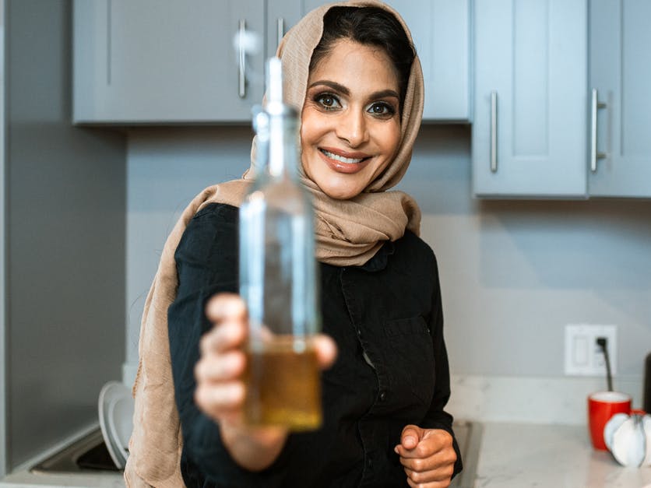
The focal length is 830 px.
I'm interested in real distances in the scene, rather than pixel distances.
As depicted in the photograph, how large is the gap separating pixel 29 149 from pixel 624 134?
1.16 m

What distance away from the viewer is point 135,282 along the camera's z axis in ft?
7.01

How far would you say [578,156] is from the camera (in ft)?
5.26

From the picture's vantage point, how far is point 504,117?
64.1 inches

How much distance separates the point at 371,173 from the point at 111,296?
111 centimetres

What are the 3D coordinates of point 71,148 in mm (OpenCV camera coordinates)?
(-557, -210, 1816)

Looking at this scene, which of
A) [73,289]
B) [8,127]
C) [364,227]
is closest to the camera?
[364,227]

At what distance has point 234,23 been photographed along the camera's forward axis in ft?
5.68

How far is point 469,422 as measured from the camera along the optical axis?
1994mm

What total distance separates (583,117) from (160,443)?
101cm

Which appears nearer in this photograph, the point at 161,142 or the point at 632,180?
the point at 632,180

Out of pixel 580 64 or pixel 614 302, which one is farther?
pixel 614 302

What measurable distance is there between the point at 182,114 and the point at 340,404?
0.94 metres

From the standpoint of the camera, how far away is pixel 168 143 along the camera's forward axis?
6.93 ft

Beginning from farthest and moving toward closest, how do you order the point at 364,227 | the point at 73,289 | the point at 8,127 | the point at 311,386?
the point at 73,289
the point at 8,127
the point at 364,227
the point at 311,386

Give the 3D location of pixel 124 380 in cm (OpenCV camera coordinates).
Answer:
(-51, 35, 211)

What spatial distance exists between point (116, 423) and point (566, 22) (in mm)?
1254

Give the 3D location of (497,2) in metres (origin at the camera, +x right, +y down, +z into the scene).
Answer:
(0.34, -0.47, 1.62)

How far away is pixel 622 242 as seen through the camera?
1.95 metres

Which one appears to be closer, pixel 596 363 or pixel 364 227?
pixel 364 227

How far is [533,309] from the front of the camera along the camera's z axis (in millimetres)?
1994

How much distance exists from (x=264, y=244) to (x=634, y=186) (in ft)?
4.36

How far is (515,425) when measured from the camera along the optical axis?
6.48 feet
